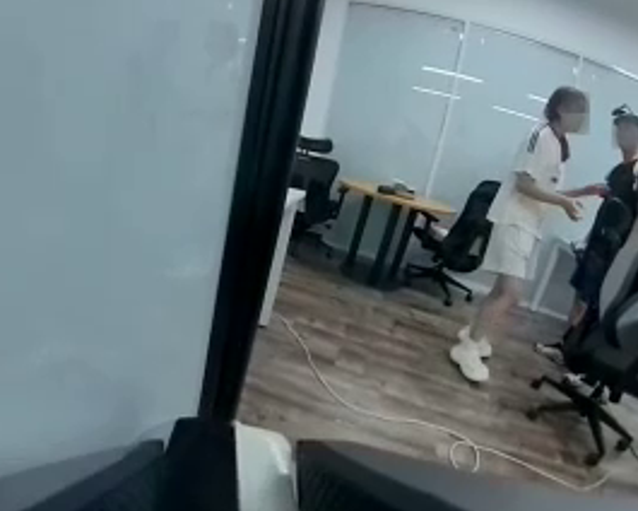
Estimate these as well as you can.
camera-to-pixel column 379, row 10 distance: 3.28 meters
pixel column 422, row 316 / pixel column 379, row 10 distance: 2.87 meters
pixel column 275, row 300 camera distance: 2.40 meters
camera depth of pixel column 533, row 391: 2.20 meters
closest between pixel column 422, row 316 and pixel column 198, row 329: Pixel column 198, row 329
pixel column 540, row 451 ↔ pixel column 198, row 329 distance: 2.16 meters
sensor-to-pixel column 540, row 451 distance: 1.67 meters
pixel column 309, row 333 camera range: 2.12 meters
